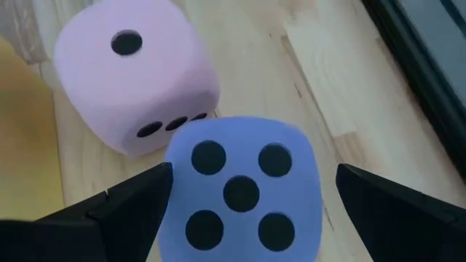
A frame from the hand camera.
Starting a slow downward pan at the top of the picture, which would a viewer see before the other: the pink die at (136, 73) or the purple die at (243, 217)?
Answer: the pink die
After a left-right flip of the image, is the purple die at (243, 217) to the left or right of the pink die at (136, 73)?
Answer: left
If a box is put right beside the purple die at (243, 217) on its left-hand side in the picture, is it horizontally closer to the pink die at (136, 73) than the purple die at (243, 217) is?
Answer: yes
